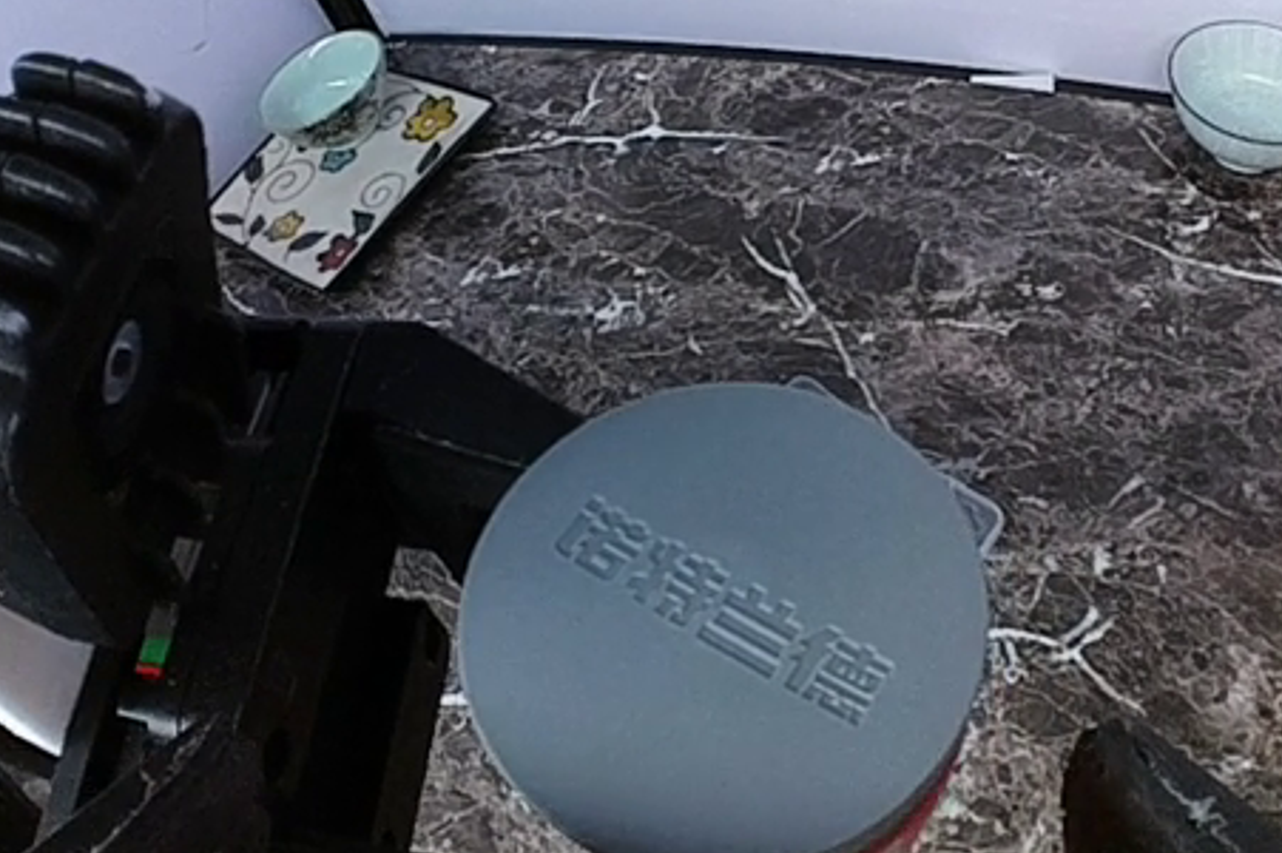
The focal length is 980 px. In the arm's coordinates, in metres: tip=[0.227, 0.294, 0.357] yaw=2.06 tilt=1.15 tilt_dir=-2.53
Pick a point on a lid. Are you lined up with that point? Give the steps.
Lid: pixel (723, 607)
Going straight down, the gripper lands at: (664, 789)
Error right in the image ~ 0.011 m
Error up in the image ~ 0.014 m
Image right, in the arm's axes = (cos(yaw), sin(yaw)) = (cos(2.06), sin(2.06)) = (-0.470, 0.883)
Image up, in the arm's axes = (-sin(yaw), cos(yaw)) = (-0.883, -0.470)
Move = error right * image right + error up * image up = 0.011 * (-0.470, 0.883) + 0.014 * (-0.883, -0.470) = (-0.018, 0.003) m
Goal = tip + move = (0.227, 0.294) + (-0.018, 0.003) = (0.209, 0.297) m
Distance to move = sqrt((-0.018)**2 + 0.003**2) = 0.018 m
Lined up (within 0.02 m)? 0.018 < 0.02, so yes
